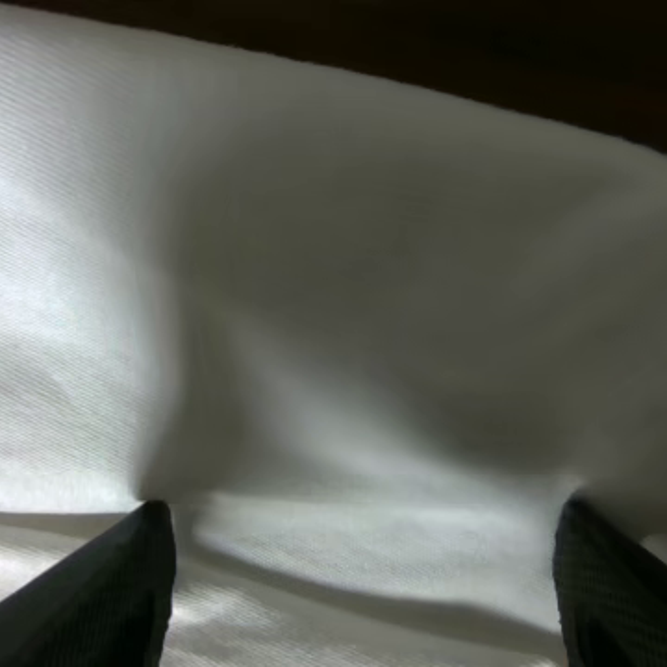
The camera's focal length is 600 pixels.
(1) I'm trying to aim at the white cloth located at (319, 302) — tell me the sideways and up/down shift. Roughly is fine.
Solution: Left by 1 centimetre, up by 4 centimetres.
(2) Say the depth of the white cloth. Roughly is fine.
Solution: 8 centimetres.
